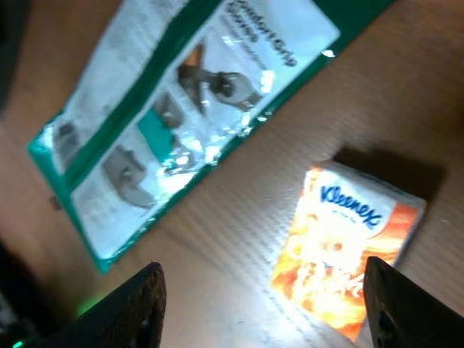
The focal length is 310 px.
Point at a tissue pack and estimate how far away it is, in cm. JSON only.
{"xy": [353, 246], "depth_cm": 13.8}
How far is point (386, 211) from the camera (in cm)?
13.1
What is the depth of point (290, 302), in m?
0.19
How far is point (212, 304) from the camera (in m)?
0.22
